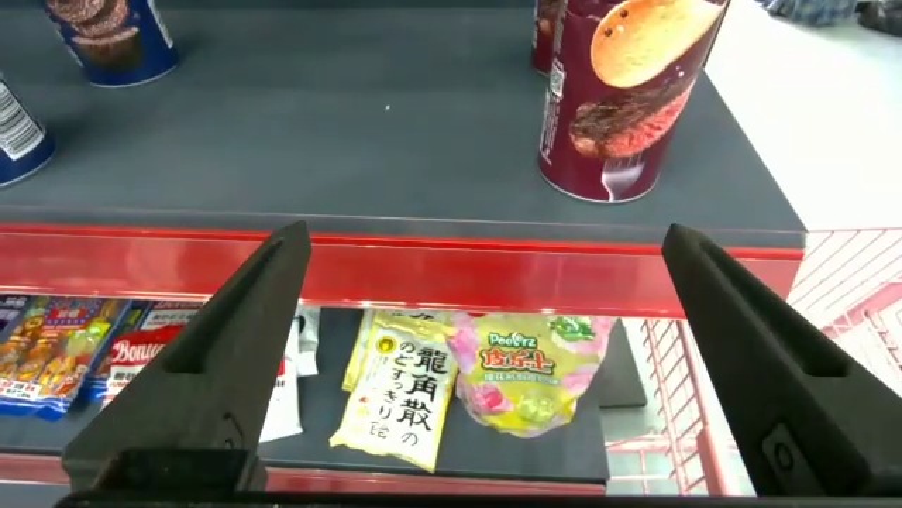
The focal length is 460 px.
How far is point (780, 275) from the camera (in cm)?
22.9
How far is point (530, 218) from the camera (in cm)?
23.5
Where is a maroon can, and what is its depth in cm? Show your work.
Position in the image: (619, 99)
Opposite edges: (549, 83), (685, 104)
Apparent span = √((685 − 549)² + (104 − 83)²) = 138 px
True span ≈ 6.2 cm
Depth = focal length × true span / apparent span = 460 × 6.2 / 138 = 20.7 cm
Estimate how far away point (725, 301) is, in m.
0.10
